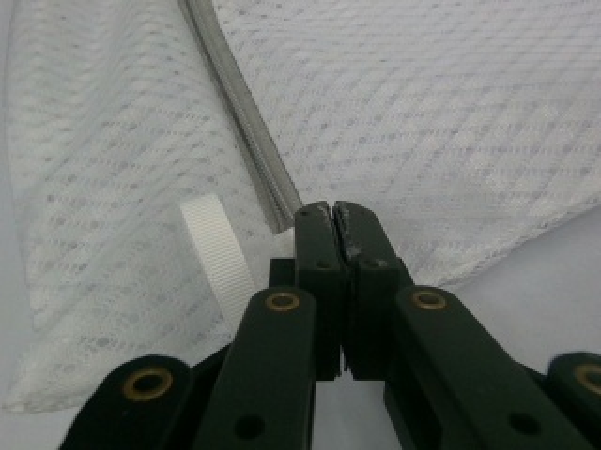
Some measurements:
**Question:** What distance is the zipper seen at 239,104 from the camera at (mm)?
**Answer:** roughly 131 millimeters

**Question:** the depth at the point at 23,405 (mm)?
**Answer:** roughly 99 millimeters

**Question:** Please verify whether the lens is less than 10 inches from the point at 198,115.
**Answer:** yes

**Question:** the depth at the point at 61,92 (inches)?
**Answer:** roughly 6 inches

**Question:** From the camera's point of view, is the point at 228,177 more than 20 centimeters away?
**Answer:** no

